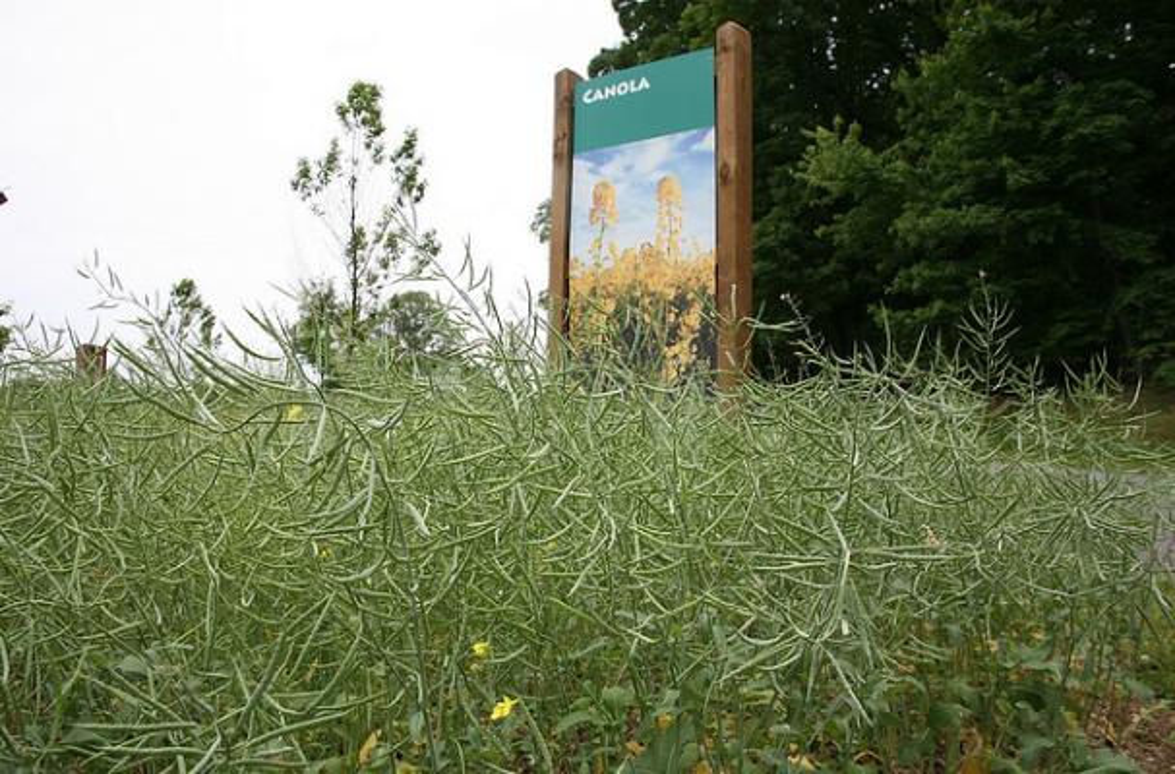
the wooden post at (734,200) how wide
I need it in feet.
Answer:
Around 0.3 feet, I'd say.
